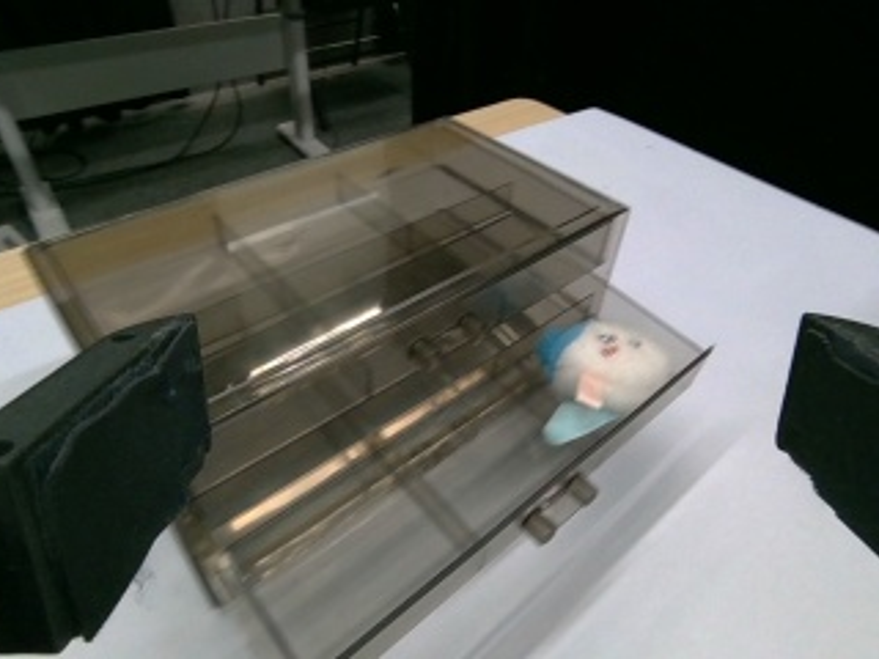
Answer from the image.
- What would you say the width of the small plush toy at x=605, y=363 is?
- 51 millimeters
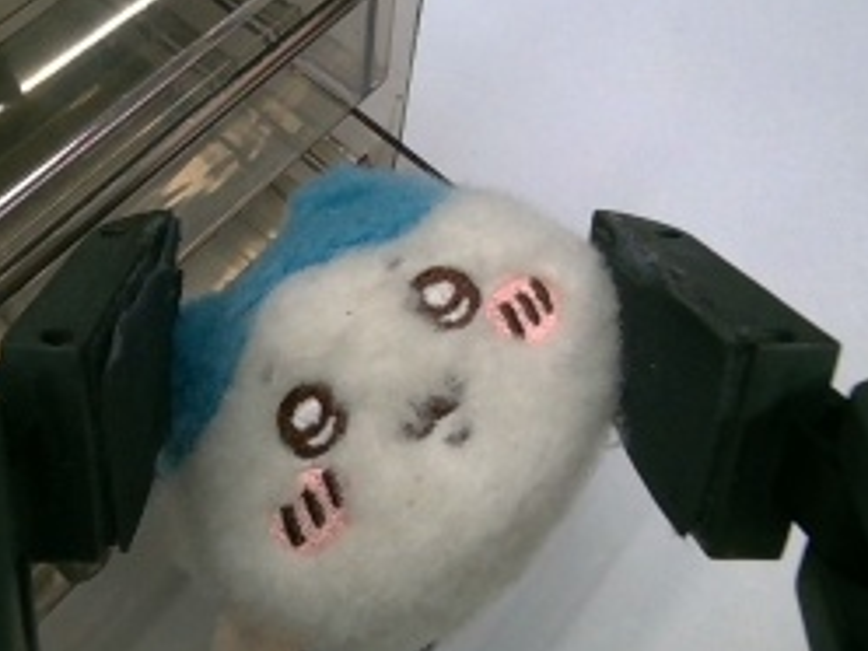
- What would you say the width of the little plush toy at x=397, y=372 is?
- 47 millimeters
